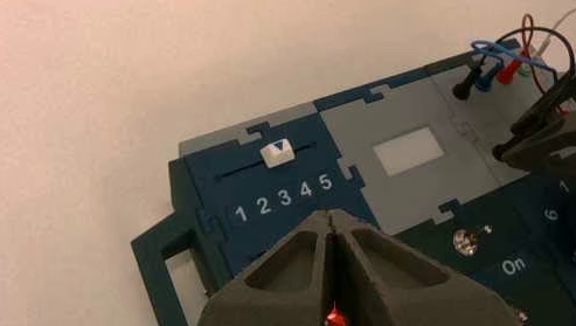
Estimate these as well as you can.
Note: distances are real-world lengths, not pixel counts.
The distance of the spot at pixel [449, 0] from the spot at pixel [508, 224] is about 304 millimeters.
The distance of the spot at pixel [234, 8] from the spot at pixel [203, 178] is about 237 millimeters.
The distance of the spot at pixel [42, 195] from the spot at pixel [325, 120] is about 223 millimeters.
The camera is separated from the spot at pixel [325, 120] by 357 millimeters.
